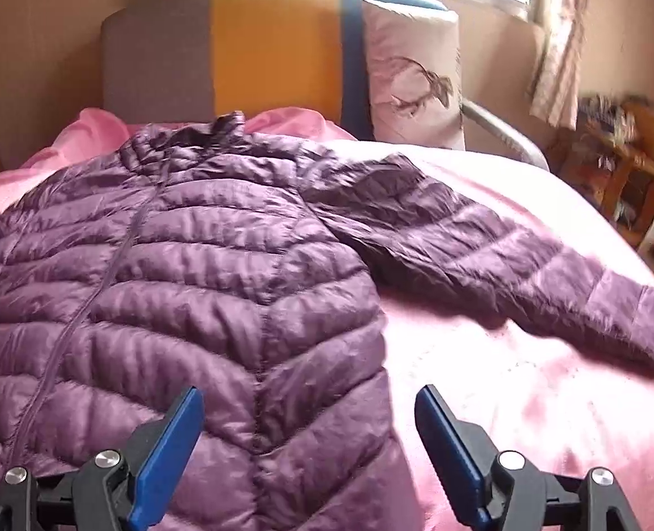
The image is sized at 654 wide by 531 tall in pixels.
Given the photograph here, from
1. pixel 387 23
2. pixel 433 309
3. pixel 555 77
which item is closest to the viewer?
pixel 433 309

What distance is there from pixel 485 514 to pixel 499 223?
308 millimetres

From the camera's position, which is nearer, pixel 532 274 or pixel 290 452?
pixel 290 452

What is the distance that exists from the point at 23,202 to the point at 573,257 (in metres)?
0.618

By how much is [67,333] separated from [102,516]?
175mm

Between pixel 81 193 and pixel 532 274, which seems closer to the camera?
pixel 532 274

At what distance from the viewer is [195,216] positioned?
0.271 m

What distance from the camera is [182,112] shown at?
37.05 inches

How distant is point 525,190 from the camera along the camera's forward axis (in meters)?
0.430

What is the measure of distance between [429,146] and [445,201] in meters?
0.771

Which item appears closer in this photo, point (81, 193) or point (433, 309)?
point (433, 309)

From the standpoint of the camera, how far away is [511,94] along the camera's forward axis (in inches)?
56.05

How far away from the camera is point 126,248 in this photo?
0.242 m

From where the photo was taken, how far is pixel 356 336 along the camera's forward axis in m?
0.183

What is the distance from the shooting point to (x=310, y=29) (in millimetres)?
893

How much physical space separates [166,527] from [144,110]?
113.9cm

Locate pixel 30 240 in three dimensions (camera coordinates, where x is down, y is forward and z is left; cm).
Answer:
(-3.5, 24.6, 28.5)

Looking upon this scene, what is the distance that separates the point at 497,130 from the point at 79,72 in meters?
1.547

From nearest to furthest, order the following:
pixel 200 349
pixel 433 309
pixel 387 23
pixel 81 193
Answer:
pixel 200 349 → pixel 433 309 → pixel 81 193 → pixel 387 23

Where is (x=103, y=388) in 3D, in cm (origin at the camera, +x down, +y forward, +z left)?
(6.0, 14.2, 11.3)

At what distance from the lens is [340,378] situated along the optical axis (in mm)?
163

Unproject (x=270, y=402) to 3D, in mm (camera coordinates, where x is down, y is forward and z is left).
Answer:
(64, 153, 26)

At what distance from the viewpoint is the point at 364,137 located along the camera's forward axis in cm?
106.7
